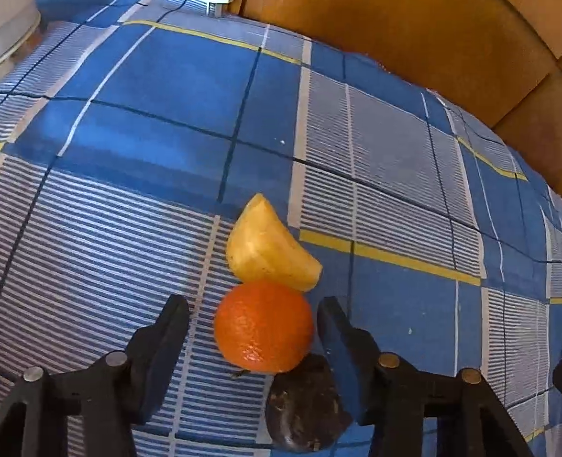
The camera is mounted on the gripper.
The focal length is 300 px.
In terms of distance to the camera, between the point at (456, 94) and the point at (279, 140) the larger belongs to the point at (456, 94).
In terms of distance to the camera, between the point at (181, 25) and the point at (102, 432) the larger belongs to the point at (181, 25).
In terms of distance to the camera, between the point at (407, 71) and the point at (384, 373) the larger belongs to the point at (407, 71).
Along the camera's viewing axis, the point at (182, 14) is 21 cm out.
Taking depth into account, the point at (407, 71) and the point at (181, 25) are 26 cm apart.
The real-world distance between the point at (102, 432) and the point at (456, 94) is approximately 44 cm.
